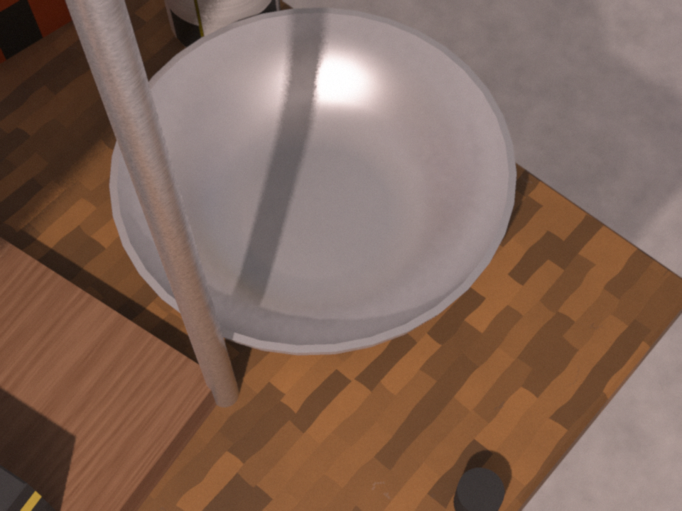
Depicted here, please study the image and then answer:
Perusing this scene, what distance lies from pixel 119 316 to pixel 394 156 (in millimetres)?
139

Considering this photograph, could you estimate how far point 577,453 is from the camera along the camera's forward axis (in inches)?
48.19

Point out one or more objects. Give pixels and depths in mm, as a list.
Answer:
- cap (479, 491): 377 mm

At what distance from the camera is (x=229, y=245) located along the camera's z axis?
440 millimetres

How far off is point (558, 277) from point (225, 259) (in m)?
0.139

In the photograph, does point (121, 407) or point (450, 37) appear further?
point (450, 37)

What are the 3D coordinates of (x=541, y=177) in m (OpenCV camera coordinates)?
(0.269, -0.105, 1.400)

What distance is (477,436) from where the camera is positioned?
1.328 feet

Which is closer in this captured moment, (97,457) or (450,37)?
(97,457)

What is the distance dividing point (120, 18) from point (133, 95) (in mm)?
24

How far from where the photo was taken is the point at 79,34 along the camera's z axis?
8.42 inches

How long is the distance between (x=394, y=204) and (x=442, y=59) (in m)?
0.064

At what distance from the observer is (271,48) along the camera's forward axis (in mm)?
460

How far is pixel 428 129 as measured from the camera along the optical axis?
45.4 centimetres

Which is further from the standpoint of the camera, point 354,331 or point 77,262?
point 77,262

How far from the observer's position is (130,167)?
0.258 m

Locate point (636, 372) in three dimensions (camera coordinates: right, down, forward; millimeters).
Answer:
(359, 142, 1270)

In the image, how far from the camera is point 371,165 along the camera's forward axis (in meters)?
0.458
